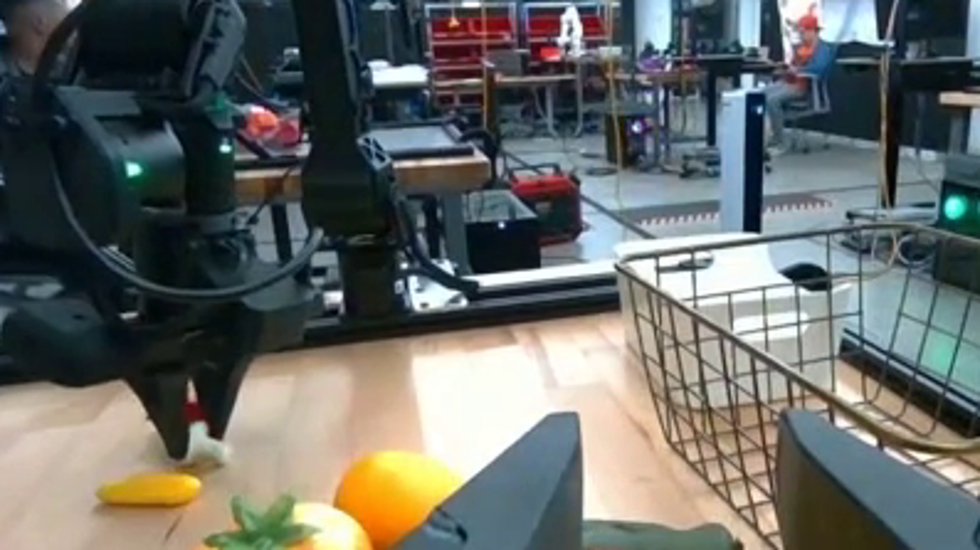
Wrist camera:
Please say if the round orange fruit @ (393, 487) is on the left or right of the tool.
=> left
vertical gripper-frame offset to the round orange fruit @ (393, 487)?
=> 163 mm down
Measured only along the gripper's pointing direction, how far away from the fingertips is the round orange fruit @ (393, 487)?
=> approx. 253 mm
